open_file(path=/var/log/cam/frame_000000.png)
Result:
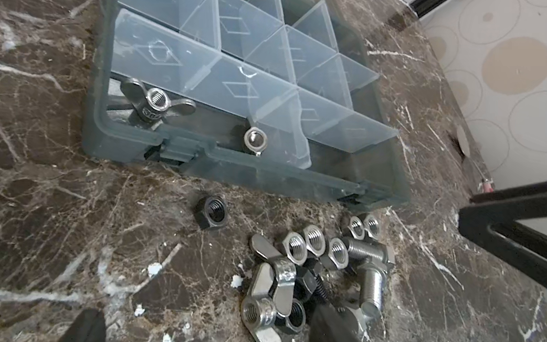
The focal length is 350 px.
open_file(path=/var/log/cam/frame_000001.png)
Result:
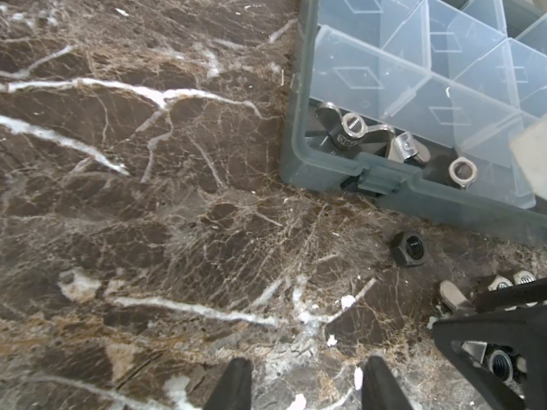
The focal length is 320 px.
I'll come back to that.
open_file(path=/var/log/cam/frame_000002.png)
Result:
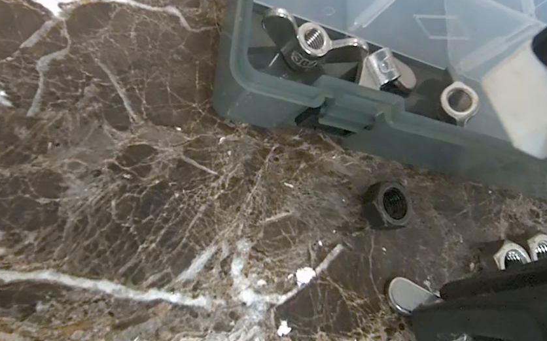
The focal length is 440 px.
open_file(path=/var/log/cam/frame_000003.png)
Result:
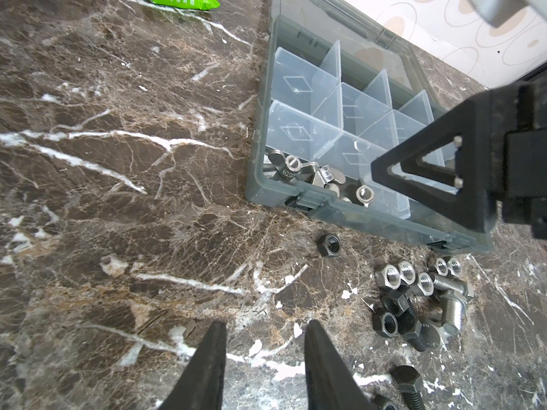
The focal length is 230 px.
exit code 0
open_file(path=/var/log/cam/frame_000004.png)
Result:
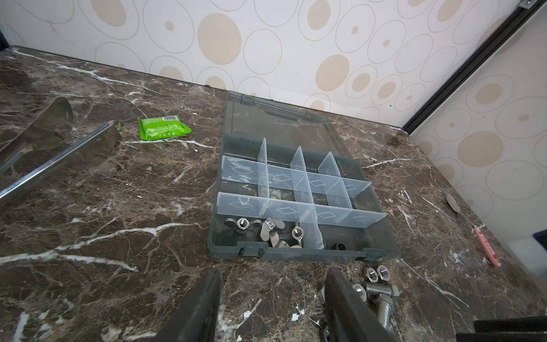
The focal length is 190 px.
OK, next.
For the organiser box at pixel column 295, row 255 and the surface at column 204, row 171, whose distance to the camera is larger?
surface at column 204, row 171
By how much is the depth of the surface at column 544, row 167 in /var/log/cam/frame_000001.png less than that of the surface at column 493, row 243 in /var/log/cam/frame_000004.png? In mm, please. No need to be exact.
358
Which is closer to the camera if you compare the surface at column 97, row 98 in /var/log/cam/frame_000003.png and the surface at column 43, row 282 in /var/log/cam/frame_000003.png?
surface at column 43, row 282 in /var/log/cam/frame_000003.png
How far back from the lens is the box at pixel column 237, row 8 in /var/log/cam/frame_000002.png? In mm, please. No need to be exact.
166
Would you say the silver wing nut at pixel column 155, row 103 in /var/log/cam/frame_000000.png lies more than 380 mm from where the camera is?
no
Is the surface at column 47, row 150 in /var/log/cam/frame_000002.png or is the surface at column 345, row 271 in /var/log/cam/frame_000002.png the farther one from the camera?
surface at column 345, row 271 in /var/log/cam/frame_000002.png
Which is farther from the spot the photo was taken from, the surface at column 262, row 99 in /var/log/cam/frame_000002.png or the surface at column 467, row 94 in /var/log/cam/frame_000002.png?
surface at column 467, row 94 in /var/log/cam/frame_000002.png
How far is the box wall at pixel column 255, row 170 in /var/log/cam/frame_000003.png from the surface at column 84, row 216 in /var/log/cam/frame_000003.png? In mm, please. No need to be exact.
127
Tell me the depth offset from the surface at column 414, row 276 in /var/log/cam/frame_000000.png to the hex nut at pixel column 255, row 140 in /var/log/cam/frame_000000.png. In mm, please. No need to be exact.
-134
